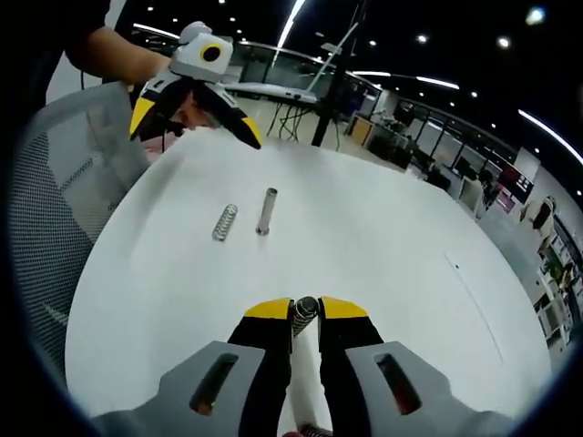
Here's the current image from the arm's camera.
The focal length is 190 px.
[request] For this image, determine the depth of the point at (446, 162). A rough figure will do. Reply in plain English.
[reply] The distance between the lens and the point at (446, 162) is 4137mm.
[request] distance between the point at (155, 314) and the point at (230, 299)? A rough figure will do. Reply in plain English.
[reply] The distance from the point at (155, 314) to the point at (230, 299) is 70mm.
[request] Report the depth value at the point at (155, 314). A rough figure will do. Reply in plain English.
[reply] The point at (155, 314) is at a depth of 108mm.
